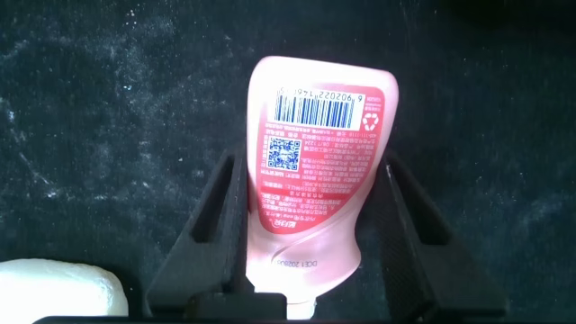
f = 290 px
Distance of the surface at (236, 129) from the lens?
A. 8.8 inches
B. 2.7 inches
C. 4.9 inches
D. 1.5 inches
C
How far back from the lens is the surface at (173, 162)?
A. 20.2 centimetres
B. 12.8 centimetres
B
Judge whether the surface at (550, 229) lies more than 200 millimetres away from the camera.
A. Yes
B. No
B
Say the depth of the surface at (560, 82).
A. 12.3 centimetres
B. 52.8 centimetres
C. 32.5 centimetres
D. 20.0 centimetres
A
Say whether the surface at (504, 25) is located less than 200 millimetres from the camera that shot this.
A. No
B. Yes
B
